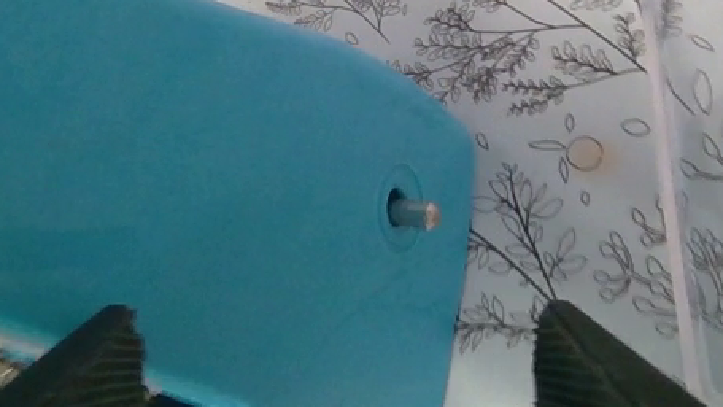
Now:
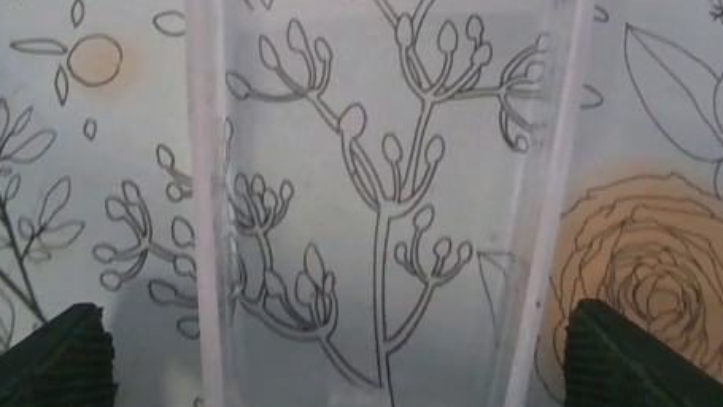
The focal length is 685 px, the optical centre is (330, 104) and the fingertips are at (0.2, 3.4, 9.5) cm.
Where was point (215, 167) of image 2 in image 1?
[678, 223]
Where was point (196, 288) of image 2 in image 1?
[672, 301]
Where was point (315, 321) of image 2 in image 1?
out of view
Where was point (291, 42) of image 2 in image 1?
out of view
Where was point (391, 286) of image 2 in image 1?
out of view
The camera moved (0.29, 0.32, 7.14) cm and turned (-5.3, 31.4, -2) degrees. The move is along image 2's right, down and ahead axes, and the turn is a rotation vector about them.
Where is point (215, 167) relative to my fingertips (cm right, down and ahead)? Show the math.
In image 1: (678, 223)
Lens distortion: small
With the camera's turn undone = (678, 223) rotated by (5.3, -31.4, 2) degrees = (272, 153)
Shift in x = 272 - 215 = 57 px
Pixels from centre = 272 - 330 = -58 px
Depth = (focal length * move right - pixels from centre * move ahead) / shift = (685 * 0.29 - (-58) * 7.14) / 57 = (198.65 - (-414.12)) / 57 = 612.77 / 57 = 10.8 cm
Right of the camera = (x - centre x) * depth / focal length = (215 - 330) * 10.8 / 685 = -1.8 cm
Down from the camera = (y - centre y) * depth / focal length = (167 - 104) * 10.8 / 685 = 1.0 cm
Offset = (right, down, depth) - fingertips = (-1.8, 1.0, 10.8) - (0.2, 3.4, 9.5) = (-2.0, -2.4, 1.3) cm
Between the fingers? no
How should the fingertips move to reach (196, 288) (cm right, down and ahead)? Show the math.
In image 1: (672, 301)
Lens distortion: small
With the camera's turn undone = (672, 301) rotated by (5.3, -31.4, 2) degrees = (264, 221)
Shift in x = 264 - 196 = 68 px
Pixels from centre = 264 - 330 = -66 px
Depth = (focal length * move right - pixels from centre * move ahead) / shift = (685 * 0.29 - (-66) * 7.14) / 68 = (198.65 - (-471.24)) / 68 = 669.89 / 68 = 9.9 cm
Right of the camera = (x - centre x) * depth / focal length = (196 - 330) * 9.9 / 685 = -1.9 cm
Down from the camera = (y - centre y) * depth / focal length = (288 - 104) * 9.9 / 685 = 2.7 cm
Offset = (right, down, depth) - fingertips = (-1.9, 2.7, 9.9) - (0.2, 3.4, 9.5) = (-2.1, -0.7, 0.4) cm
Between the fingers? maybe
